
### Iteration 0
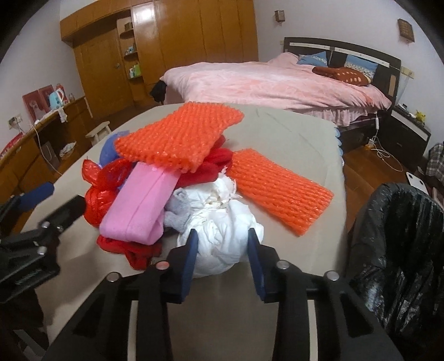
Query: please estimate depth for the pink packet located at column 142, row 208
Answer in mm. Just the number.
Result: 106
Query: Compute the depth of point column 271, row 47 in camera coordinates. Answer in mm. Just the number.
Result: 2318
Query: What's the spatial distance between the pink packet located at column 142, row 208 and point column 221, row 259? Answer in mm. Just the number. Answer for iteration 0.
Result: 64
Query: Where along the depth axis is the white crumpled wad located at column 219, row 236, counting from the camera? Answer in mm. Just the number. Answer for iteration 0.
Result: 116

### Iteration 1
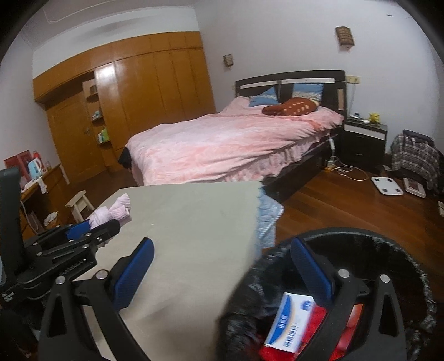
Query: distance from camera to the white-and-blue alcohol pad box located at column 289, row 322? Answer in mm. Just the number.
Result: 198
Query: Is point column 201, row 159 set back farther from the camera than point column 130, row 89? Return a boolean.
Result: False
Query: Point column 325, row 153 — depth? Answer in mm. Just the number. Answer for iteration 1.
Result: 1386
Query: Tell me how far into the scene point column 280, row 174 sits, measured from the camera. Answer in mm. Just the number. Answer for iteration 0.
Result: 186
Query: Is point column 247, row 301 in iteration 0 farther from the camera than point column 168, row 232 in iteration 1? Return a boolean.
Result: False
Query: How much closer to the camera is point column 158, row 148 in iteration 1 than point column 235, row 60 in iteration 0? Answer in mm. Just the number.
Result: 1843
